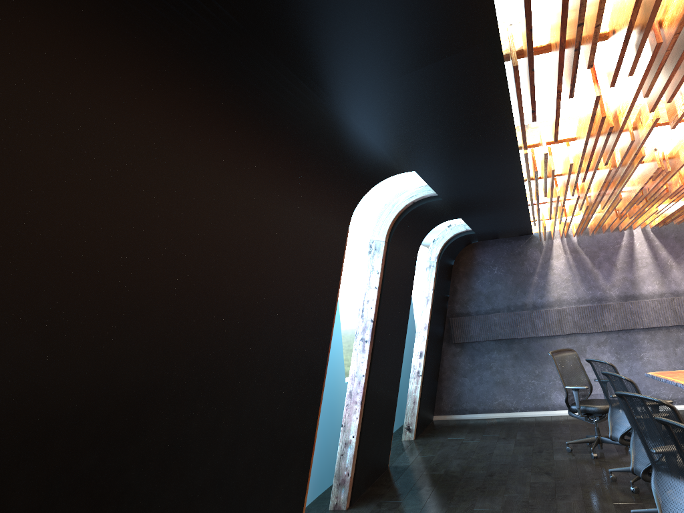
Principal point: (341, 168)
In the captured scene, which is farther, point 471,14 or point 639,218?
point 639,218

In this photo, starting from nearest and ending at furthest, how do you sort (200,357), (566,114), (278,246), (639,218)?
(200,357)
(278,246)
(566,114)
(639,218)

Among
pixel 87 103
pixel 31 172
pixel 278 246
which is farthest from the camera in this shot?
pixel 278 246

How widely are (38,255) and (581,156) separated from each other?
3871 mm

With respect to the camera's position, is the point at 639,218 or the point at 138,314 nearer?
the point at 138,314

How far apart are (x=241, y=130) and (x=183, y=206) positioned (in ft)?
1.75

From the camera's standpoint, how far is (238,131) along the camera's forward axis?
310cm

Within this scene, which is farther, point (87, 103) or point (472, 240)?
point (472, 240)

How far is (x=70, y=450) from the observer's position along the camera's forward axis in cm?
228

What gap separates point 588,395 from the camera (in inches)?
304

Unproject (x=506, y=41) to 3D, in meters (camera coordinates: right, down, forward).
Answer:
(0.85, -0.66, 3.03)

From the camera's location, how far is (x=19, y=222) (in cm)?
197

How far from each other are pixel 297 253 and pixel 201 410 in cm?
130

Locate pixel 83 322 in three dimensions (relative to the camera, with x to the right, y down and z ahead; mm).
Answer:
(-1007, 601, 2280)

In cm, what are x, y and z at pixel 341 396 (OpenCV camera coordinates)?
(0, 299, 770)

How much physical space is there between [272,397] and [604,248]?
8.01m

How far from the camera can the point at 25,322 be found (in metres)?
2.02

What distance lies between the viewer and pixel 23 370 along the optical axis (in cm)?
203

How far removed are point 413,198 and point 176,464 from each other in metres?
3.97

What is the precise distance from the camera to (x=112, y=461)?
2.52 m

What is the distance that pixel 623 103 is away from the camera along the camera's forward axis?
3633 millimetres

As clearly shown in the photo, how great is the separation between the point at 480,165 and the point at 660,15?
2474mm

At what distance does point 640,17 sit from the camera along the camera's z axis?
252 centimetres
